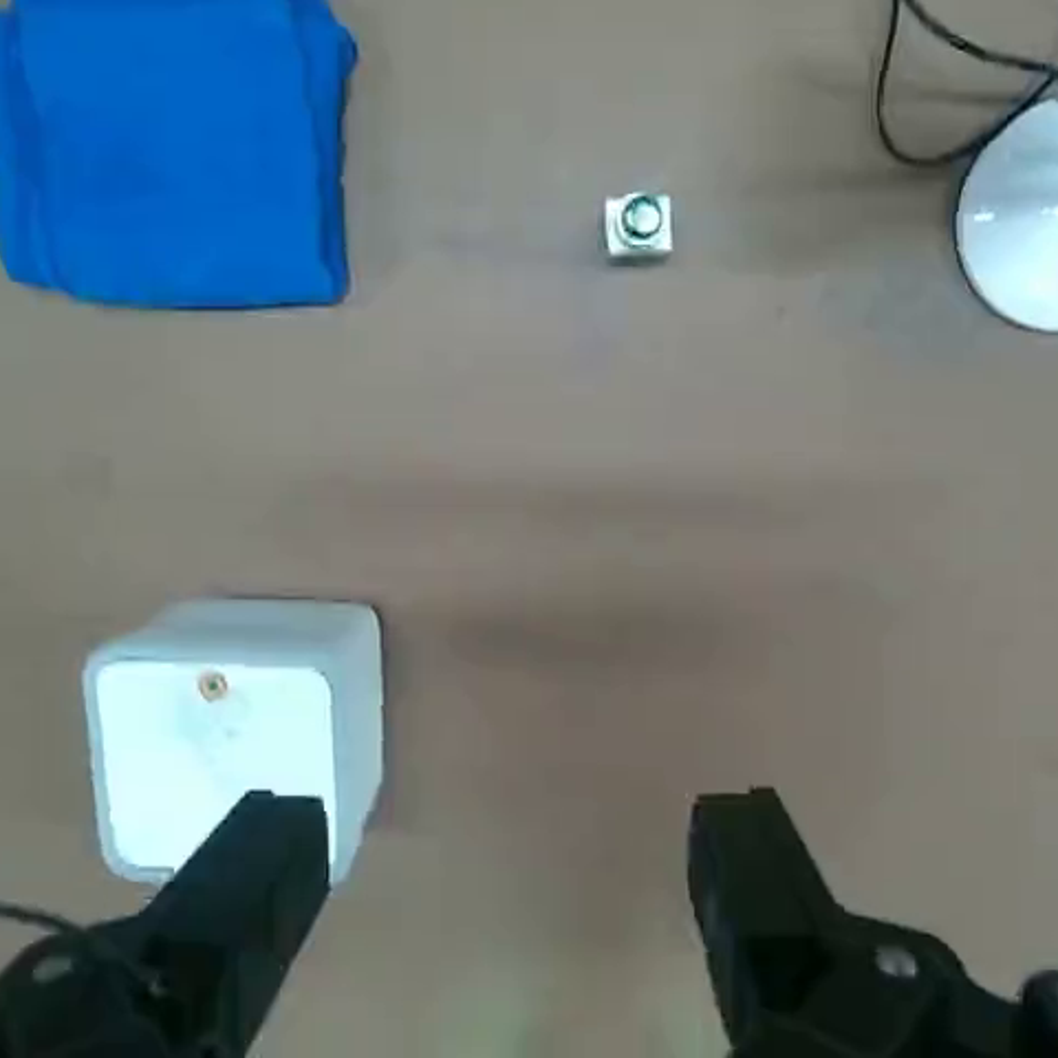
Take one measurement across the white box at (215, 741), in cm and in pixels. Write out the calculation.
Real size ≈ 17.4 cm
Opposite edges: (89, 741), (382, 741)
Size in the image = 382 - 89 = 293 px
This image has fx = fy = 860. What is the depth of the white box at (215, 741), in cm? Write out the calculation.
Distance = focal length · real size / size in the image = 860 · 17.4 / 293 = 51.1 cm
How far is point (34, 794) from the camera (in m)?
0.624
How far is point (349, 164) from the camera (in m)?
0.524
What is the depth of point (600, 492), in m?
0.570
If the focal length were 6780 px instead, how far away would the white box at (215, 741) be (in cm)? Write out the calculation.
Distance = focal length · real size / size in the image = 6780 · 17.4 / 293 = 402.6 cm
